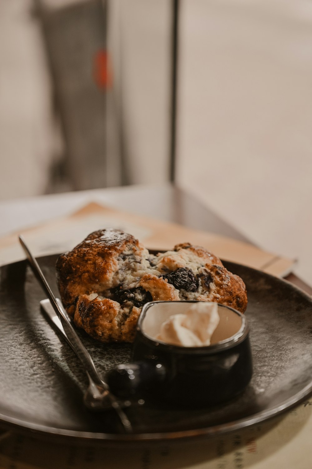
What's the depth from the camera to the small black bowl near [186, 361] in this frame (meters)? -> 0.368
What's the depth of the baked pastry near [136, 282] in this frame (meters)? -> 0.469
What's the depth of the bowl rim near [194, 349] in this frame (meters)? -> 0.367
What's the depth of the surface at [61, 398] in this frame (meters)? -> 0.388
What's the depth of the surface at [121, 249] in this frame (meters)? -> 0.487
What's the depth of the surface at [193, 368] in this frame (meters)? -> 0.369
